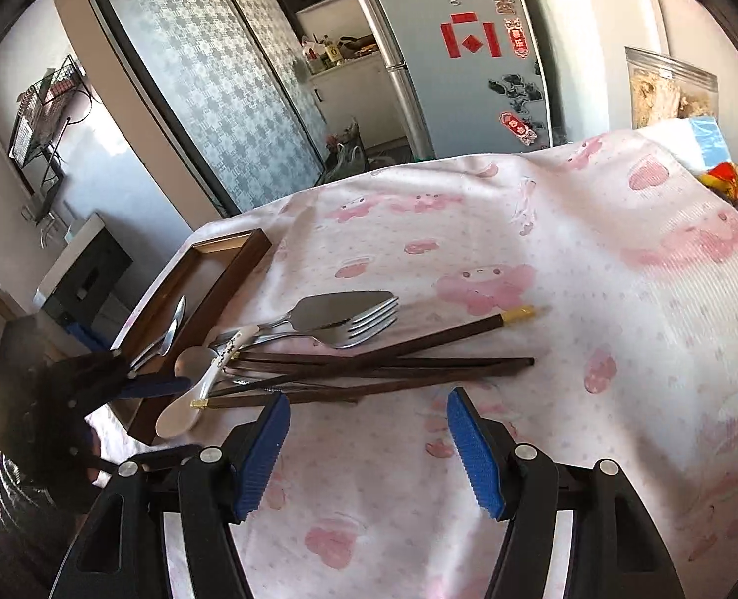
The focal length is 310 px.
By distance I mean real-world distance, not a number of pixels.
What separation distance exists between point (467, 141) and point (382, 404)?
0.78 m

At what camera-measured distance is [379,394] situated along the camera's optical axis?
0.582 feet

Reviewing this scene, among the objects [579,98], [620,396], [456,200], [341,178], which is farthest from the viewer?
[341,178]

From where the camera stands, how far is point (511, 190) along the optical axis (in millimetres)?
254

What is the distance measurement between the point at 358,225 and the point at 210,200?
0.76 m

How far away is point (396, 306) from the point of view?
8.66 inches

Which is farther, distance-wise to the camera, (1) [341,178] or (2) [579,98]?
(1) [341,178]

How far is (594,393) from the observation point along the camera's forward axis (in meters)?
0.11

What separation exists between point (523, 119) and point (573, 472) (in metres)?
0.85

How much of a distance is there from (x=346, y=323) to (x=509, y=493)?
0.18m

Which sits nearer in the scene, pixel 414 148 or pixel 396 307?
pixel 396 307

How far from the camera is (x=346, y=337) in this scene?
216 mm

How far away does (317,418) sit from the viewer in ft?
0.59

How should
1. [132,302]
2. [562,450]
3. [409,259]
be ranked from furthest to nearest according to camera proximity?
[132,302], [409,259], [562,450]

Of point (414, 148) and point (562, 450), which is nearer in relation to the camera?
point (562, 450)

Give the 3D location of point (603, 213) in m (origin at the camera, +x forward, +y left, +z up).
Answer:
(0.131, -0.134, 0.051)

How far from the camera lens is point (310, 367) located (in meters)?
0.21

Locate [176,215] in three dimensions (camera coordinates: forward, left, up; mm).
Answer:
(726, 549, 249)

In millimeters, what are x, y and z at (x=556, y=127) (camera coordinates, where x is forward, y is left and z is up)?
(619, -510, 480)

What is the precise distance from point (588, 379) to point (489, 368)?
0.06 meters

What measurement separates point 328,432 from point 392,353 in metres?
0.06

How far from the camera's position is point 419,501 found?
126 mm

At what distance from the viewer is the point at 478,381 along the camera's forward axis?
0.16 meters
